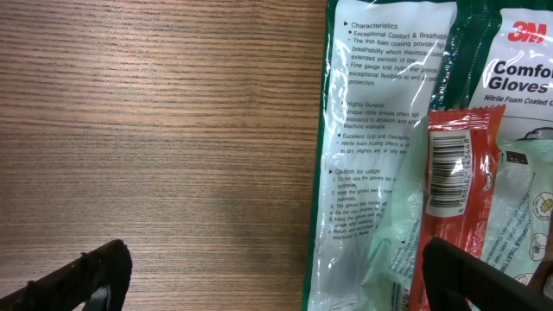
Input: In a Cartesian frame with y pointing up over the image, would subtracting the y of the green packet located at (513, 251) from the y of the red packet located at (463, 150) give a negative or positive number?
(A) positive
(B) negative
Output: (A) positive
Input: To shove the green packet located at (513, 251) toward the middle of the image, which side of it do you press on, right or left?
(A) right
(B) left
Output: (A) right
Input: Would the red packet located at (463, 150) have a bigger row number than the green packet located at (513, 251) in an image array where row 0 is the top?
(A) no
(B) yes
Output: (A) no
